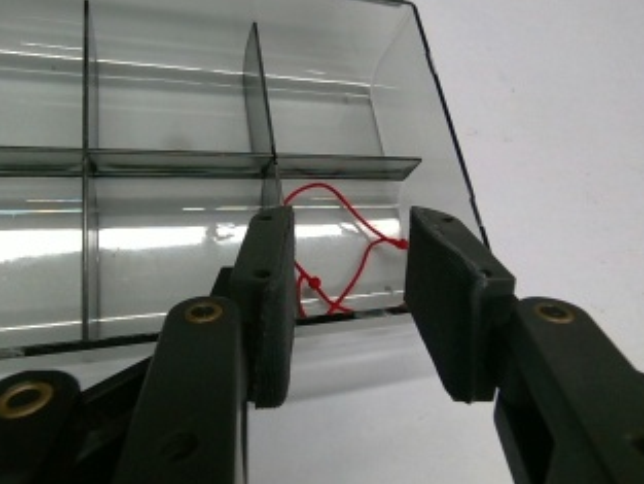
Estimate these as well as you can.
Which is at a greater distance from the camera, the spot at pixel (134,342) or the spot at pixel (192,81)? spot at pixel (192,81)
Do you think the spot at pixel (315,456) or the spot at pixel (426,149) is closer to the camera? spot at pixel (315,456)
What is the depth value of the box at (140,118), in millimetres? Number only. 174
Does the spot at pixel (186,270) lie beyond 300 mm of the camera? Answer yes or no. no
Is the spot at pixel (455,371) more in the foreground than the spot at pixel (447,408)? Answer yes or no. yes
